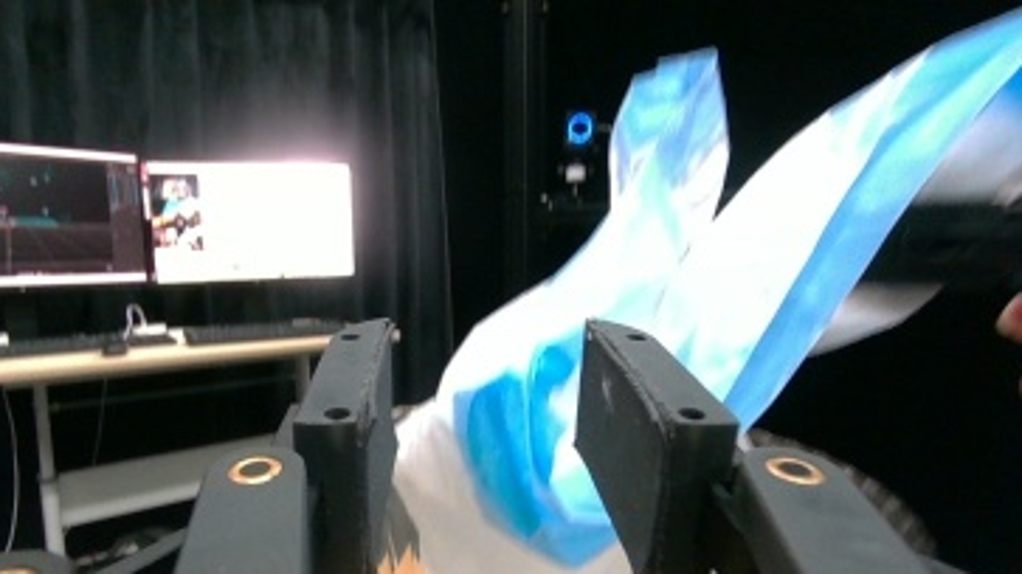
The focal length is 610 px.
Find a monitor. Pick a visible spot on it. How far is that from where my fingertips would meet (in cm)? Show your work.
Where the fingertips would meet: pixel (485, 375), depth ~ 11.2 cm
Monitor: pixel (246, 218), depth ~ 177.0 cm
Ahead = object depth - fingertip depth = 177.0 - 11.2 = 165.8 cm
Right of the fingertips ~ -53.6 cm
Down from the fingertips ~ -35.8 cm
Total distance = sqrt(ahead**2 + right**2 + down**2) = sqrt(165.8**2 + (-53.6)**2 + (-35.8)**2) = 177.9 cm
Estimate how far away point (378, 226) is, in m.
2.309
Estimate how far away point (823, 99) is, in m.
1.002
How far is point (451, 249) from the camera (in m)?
1.506
